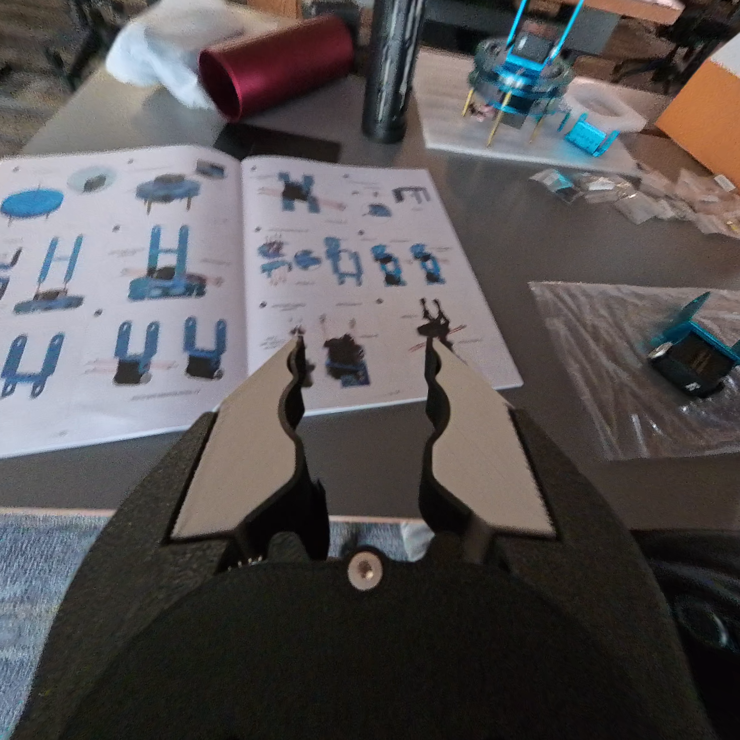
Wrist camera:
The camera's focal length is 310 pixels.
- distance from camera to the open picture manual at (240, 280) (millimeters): 252
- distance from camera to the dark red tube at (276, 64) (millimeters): 354
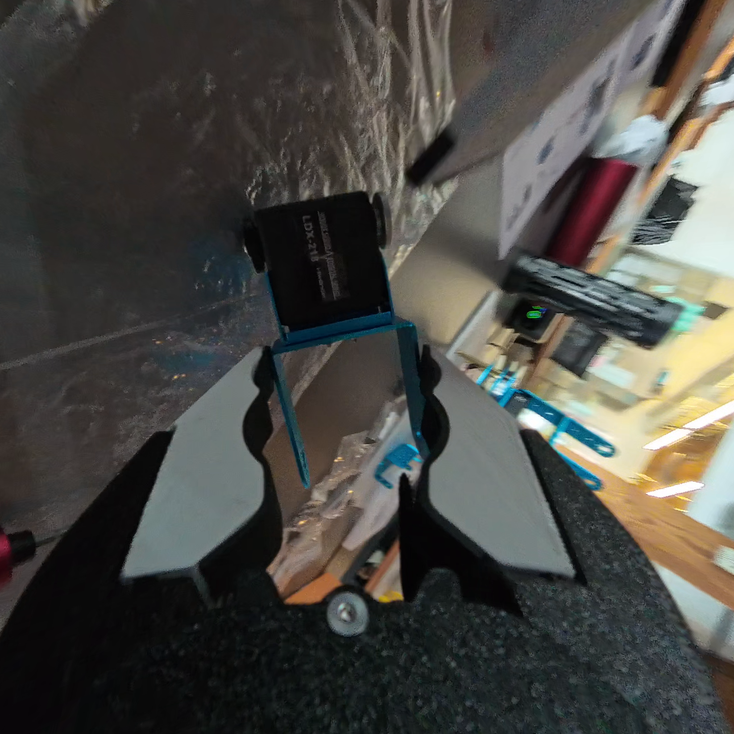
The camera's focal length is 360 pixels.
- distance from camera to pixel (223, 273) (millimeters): 140
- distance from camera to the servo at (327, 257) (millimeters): 130
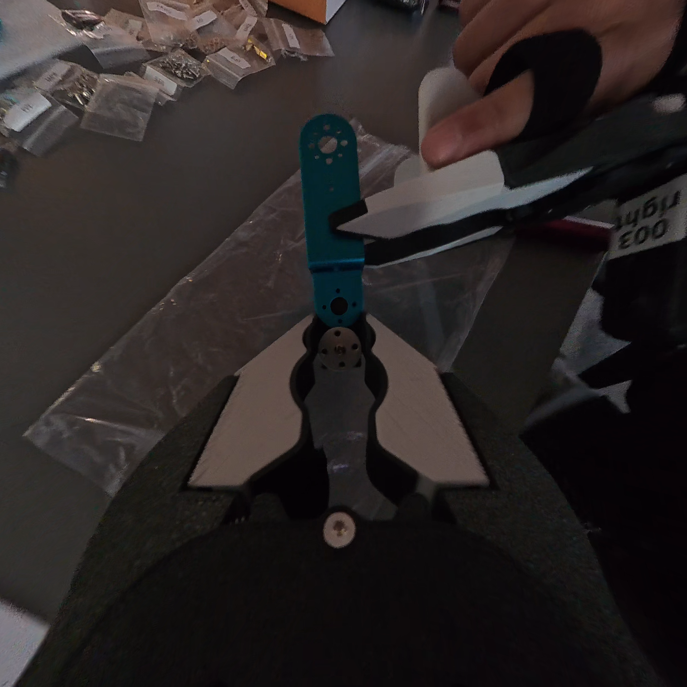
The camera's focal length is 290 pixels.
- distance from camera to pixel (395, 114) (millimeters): 266
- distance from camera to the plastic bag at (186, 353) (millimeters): 170
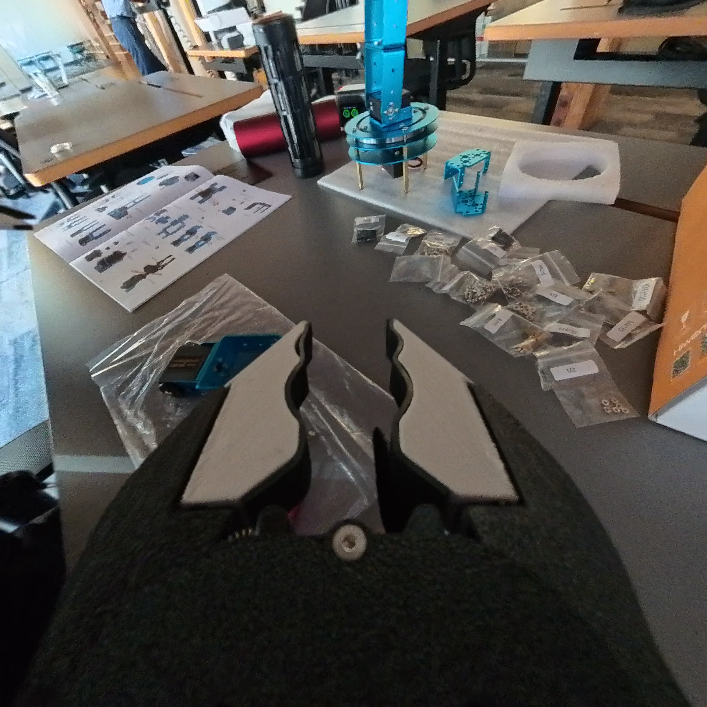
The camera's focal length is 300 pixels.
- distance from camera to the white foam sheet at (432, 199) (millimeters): 391
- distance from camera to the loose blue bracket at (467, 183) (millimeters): 398
